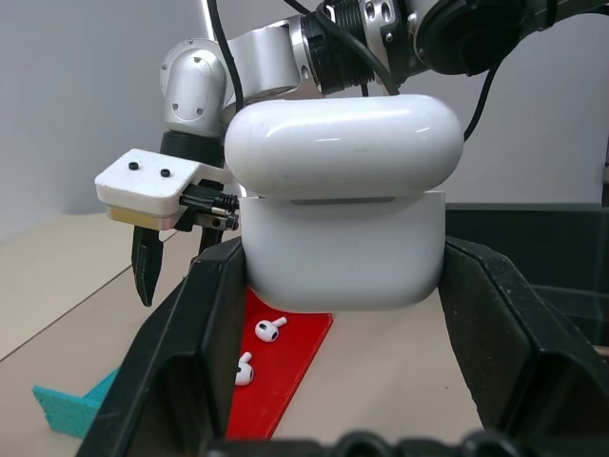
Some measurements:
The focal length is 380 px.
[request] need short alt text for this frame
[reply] Gripper holding a white earbud case
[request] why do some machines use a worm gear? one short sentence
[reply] It gives a large speed reduction and high torque in a compact space.
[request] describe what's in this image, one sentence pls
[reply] A black gripper holds a glossy white earbud case up close, with two white earbuds on a red mat on the table below and another robot arm with a white and black gripper behind it.
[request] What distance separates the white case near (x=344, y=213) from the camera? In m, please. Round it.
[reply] The white case near (x=344, y=213) sits about 0.09 m away.
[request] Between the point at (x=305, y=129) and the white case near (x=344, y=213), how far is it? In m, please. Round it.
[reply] approx 0.02 m
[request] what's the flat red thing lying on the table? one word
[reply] Mat
